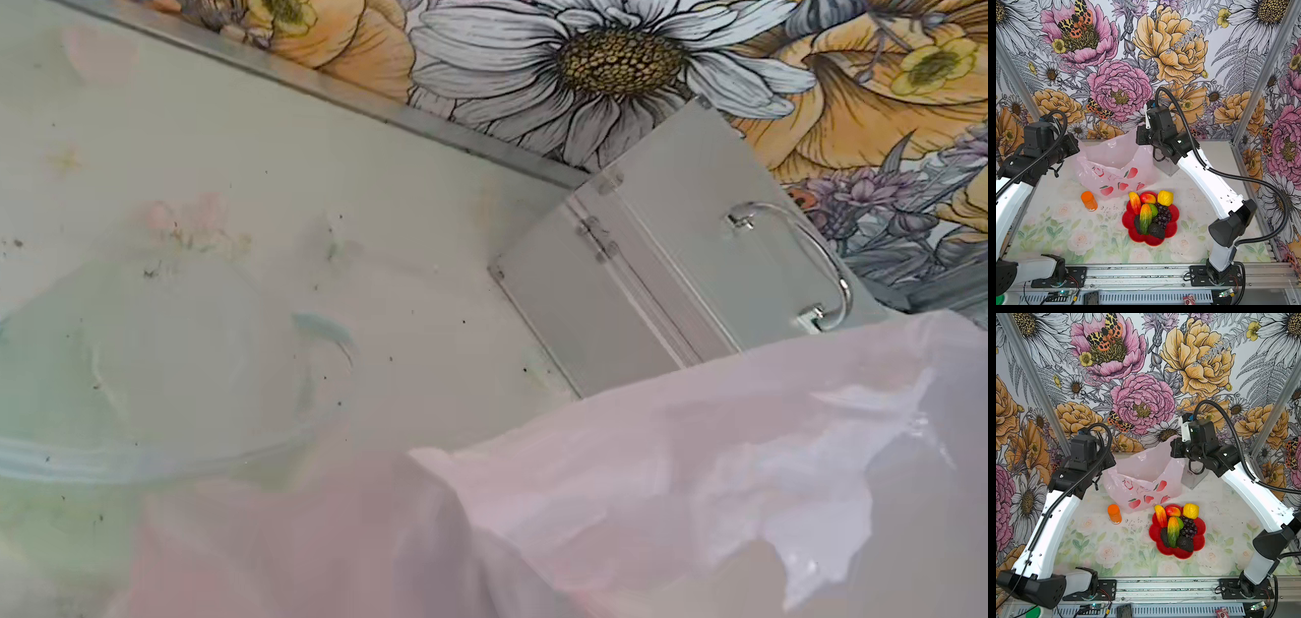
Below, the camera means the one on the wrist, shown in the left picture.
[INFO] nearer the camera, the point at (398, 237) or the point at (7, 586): The point at (7, 586).
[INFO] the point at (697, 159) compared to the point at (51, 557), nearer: The point at (51, 557).
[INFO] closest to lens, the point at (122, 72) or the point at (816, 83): The point at (122, 72).
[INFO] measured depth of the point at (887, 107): 619 mm.
